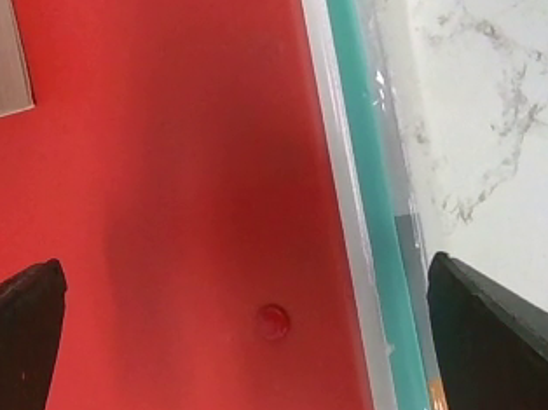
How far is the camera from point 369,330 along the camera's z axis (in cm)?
15.2

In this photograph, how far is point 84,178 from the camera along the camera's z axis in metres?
0.173

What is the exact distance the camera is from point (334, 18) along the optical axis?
14.1 cm

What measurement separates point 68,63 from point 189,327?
0.072m

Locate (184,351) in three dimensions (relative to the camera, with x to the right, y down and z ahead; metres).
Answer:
(-0.023, 0.037, 0.172)

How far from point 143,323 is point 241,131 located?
58 mm

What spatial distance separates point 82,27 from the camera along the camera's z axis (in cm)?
16.3

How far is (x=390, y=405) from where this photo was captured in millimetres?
155

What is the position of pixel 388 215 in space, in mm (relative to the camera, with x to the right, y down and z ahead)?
(25, 2, 154)

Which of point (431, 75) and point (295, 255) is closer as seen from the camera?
point (295, 255)

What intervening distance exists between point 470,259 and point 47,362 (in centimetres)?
11.5

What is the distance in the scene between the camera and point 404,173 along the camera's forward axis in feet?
0.523

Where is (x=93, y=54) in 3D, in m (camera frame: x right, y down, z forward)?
(-0.044, -0.036, 0.164)

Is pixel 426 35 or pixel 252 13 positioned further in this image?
pixel 426 35

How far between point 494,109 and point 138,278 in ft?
0.337

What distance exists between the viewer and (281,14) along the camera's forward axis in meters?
0.142

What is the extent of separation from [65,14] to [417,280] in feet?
0.348

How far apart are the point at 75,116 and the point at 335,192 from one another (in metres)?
0.070

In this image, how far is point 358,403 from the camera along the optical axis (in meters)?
0.156

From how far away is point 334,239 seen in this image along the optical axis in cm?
14.9
